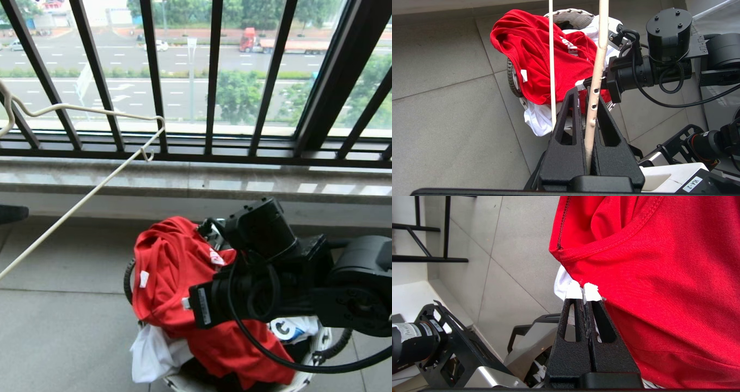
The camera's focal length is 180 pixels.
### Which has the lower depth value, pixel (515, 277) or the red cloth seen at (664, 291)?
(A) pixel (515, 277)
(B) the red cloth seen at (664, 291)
(B) the red cloth seen at (664, 291)

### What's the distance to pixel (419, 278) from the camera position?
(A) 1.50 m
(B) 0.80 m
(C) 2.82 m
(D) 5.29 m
(A) 1.50 m

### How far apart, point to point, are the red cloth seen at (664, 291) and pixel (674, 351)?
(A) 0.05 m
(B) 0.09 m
(A) 0.05 m

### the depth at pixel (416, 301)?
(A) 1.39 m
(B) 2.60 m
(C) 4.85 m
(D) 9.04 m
(A) 1.39 m

